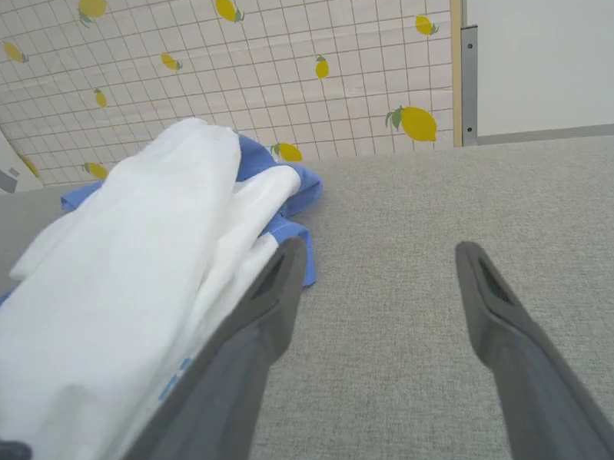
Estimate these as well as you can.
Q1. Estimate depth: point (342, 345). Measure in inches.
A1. 8.3 in.

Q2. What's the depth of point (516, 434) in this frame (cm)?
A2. 6.6 cm.

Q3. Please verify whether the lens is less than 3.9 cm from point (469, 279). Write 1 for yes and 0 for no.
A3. 0

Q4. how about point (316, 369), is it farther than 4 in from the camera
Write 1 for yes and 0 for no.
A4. 1

